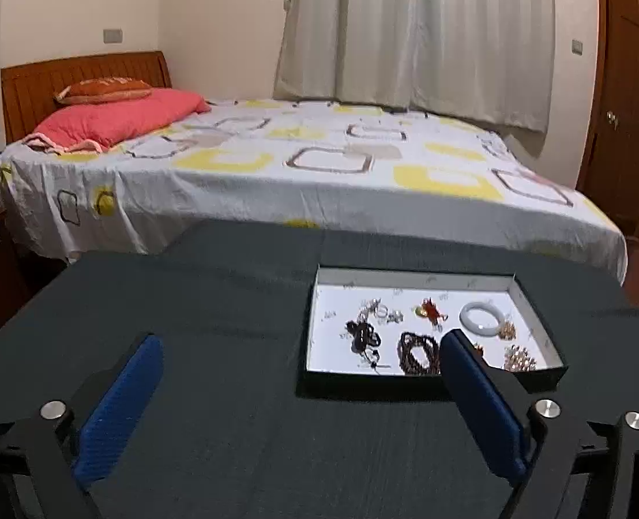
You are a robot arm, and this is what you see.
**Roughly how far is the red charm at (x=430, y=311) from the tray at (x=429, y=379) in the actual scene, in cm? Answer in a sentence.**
Measured in 3D, the distance from the red charm at (x=430, y=311) to the tray at (x=429, y=379) is 16 cm.

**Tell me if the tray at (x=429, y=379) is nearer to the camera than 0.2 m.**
no

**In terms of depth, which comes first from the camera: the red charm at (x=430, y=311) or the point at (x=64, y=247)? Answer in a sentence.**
Between the red charm at (x=430, y=311) and the point at (x=64, y=247), the one more in the foreground is the red charm at (x=430, y=311).

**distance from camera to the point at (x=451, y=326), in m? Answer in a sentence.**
Looking through the camera, the point at (x=451, y=326) is about 0.47 m away.

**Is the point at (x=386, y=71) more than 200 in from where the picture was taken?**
no

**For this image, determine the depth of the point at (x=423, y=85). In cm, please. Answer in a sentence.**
The point at (x=423, y=85) appears at a camera distance of 179 cm.

